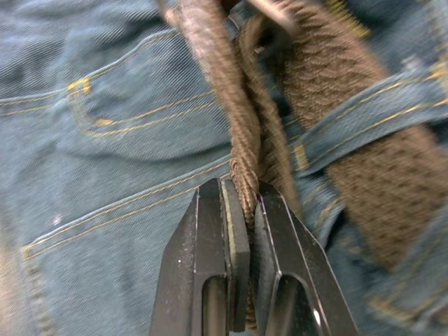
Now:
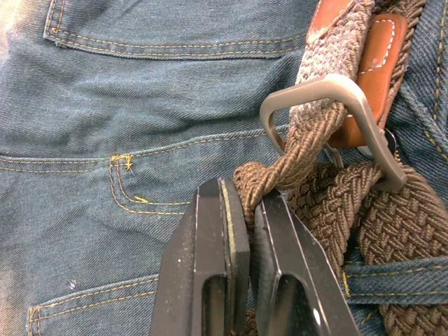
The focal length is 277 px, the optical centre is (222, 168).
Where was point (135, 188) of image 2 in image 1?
[97, 111]
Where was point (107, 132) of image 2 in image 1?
[61, 59]
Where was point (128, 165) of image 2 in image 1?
[86, 89]
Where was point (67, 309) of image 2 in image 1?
[55, 243]
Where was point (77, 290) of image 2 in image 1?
[62, 224]
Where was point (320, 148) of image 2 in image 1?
moved
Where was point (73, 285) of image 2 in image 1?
[57, 220]
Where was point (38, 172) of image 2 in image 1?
out of view
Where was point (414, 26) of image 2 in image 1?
out of view
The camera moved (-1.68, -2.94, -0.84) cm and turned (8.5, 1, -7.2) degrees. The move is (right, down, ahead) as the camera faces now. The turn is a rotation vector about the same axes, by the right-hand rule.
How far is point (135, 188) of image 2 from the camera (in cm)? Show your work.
In image 1: (97, 111)
Lens distortion: small
Corrected for the turn = (97, 111) rotated by (-8.5, -1, 7.2) degrees = (100, 137)
Disparity in y = 137 - 188 = -51 px
Pixels from centre = 137 - 168 = -31 px
Depth = (focal length * move down - pixels from centre * move ahead) / disparity = (277 * (-2.94) - (-31) * (-0.84)) / (-51) = (-814.38 - 26.04) / (-51) = -840.42 / (-51) = 16.5 cm
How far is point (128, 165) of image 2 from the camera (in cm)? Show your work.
In image 1: (86, 89)
Lens distortion: small
Corrected for the turn = (86, 89) rotated by (-8.5, -1, 7.2) degrees = (93, 115)
Disparity in y = 115 - 165 = -50 px
Pixels from centre = 115 - 168 = -53 px
Depth = (focal length * move down - pixels from centre * move ahead) / disparity = (277 * (-2.94) - (-53) * (-0.84)) / (-50) = (-814.38 - 44.52) / (-50) = -858.9 / (-50) = 17.2 cm
